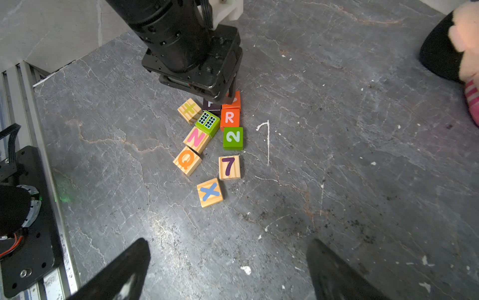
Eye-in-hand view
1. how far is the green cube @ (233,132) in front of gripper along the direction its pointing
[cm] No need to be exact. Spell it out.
Seventeen centimetres
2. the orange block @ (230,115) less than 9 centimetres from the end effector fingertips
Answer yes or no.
No
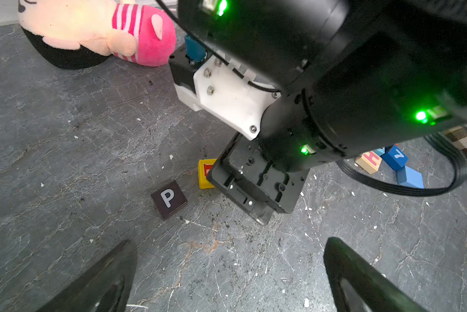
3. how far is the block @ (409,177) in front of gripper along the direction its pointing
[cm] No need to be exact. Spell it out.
Nineteen centimetres
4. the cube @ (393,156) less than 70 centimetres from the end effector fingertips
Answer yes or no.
Yes
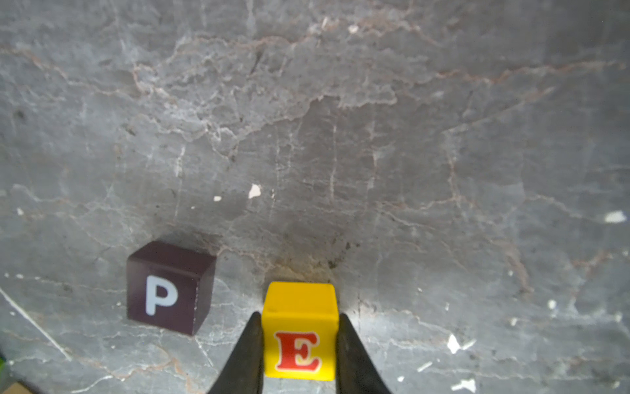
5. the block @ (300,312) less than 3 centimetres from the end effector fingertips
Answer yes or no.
Yes
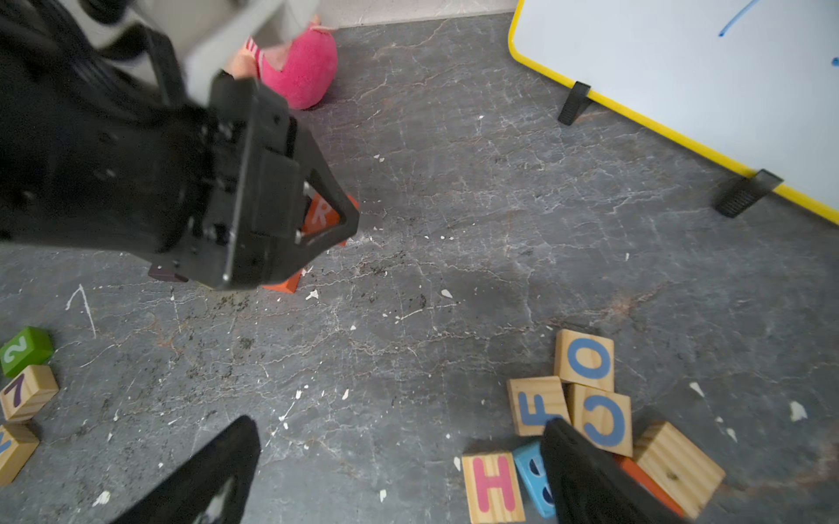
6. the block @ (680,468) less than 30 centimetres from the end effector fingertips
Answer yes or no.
Yes
